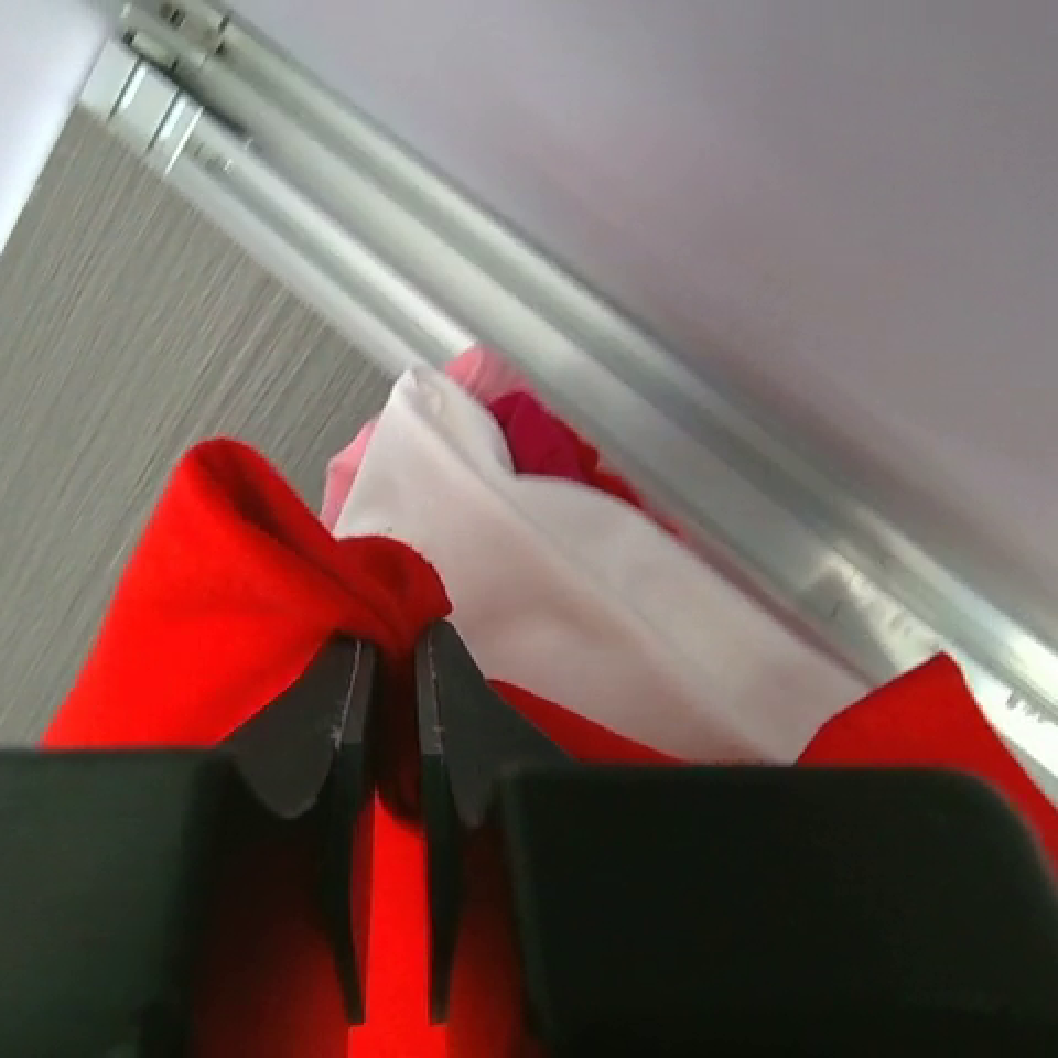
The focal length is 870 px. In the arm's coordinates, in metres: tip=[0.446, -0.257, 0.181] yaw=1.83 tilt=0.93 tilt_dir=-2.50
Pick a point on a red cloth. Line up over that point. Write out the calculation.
Red cloth: at (236, 589)
Spot straight below the gripper: (555, 586)
Offset right in the image ≈ -0.022 m
Offset up in the image ≈ 0.007 m
Image right, in the arm's axes = (cos(yaw), sin(yaw)) = (cos(1.83), sin(1.83)) = (-0.256, 0.967)
Image up, in the arm's axes = (-sin(yaw), cos(yaw)) = (-0.967, -0.256)
Move = offset right · image right + offset up · image up = -0.022 · (-0.256, 0.967) + 0.007 · (-0.967, -0.256) = (-0.001, -0.023) m
New position = tip + move = (0.446, -0.257) + (-0.001, -0.023) = (0.445, -0.280) m
Distance to move = √((-0.001)² + (-0.023)²) = 0.023 m
Lined up before the move (within 0.02 m)? 0.023 ≥ 0.02, so no
